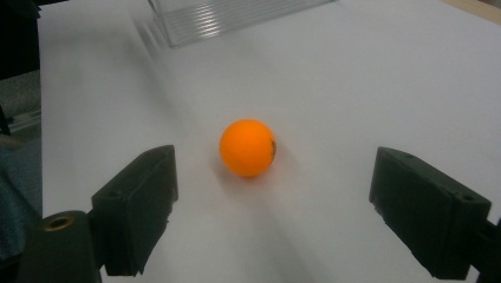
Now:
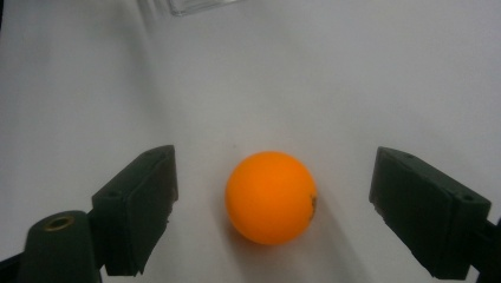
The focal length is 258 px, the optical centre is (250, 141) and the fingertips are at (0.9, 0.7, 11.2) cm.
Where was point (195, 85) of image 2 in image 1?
[193, 94]
